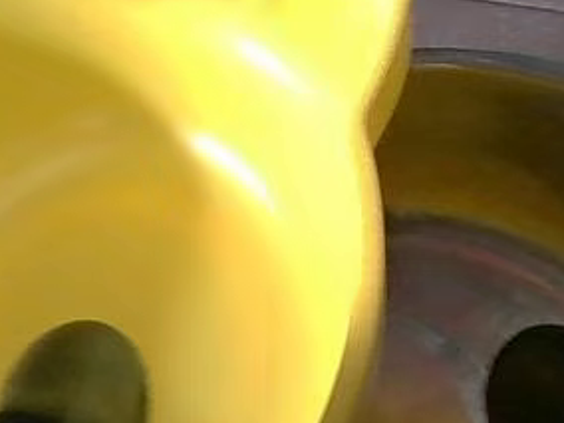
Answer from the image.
Of the two, the spot at pixel (519, 80) and the spot at pixel (326, 18), the one nearest the camera is the spot at pixel (326, 18).
The distance from the camera to the spot at pixel (70, 275) is 14.8 centimeters.
The distance between the camera and the spot at pixel (112, 346) comes out to 10.4 centimeters.
The distance separating the spot at pixel (499, 213) and the spot at pixel (213, 259) is roughly 6.0 centimeters.
Of the spot at pixel (499, 213) and the spot at pixel (92, 6), the more remote from the camera is the spot at pixel (499, 213).
Between the spot at pixel (70, 275) and the spot at pixel (326, 18), the distance is 6.7 centimeters.
The spot at pixel (213, 259) is at a depth of 13.6 centimeters.
Between the spot at pixel (519, 80) and the spot at pixel (112, 346), the distance is 8.7 centimeters.
